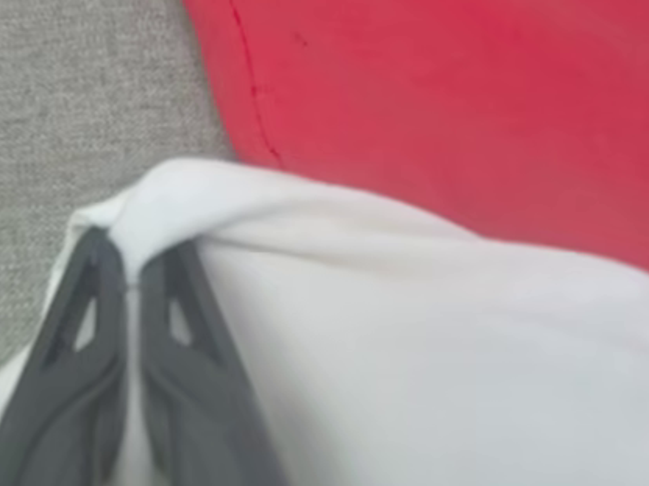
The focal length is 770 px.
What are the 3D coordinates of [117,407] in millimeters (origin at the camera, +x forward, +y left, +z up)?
(78, 22, -17)

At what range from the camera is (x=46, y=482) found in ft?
0.214

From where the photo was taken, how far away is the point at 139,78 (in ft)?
0.472

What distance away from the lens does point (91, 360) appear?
0.254ft

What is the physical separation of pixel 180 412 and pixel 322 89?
3.37 inches

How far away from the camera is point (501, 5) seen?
0.165m

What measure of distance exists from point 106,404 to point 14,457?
0.012 meters

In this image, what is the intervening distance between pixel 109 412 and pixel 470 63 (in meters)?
0.108

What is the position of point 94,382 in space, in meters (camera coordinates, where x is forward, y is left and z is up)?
(0.075, 0.023, -0.014)

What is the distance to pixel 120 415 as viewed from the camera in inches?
3.10

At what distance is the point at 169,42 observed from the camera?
5.90 inches

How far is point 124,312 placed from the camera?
8.5cm

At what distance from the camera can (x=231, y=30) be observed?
0.150m

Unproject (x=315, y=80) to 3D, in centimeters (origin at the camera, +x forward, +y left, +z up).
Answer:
(14.6, 0.2, 3.1)

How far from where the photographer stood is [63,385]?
7.4 centimetres
